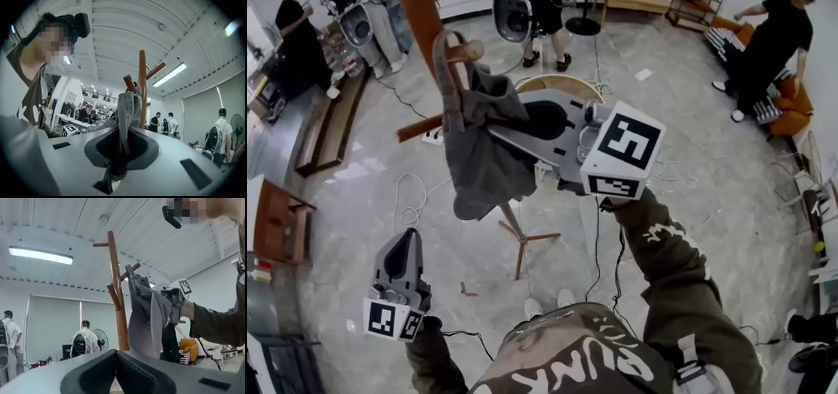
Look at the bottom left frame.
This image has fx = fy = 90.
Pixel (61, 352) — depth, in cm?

231.8 cm.

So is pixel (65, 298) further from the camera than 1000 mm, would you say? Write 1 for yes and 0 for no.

1

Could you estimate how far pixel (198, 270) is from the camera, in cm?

276.8 cm.

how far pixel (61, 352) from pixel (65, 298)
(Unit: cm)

182.9 cm.

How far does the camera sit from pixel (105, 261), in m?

2.235 m.

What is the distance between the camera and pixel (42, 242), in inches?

52.8 in.

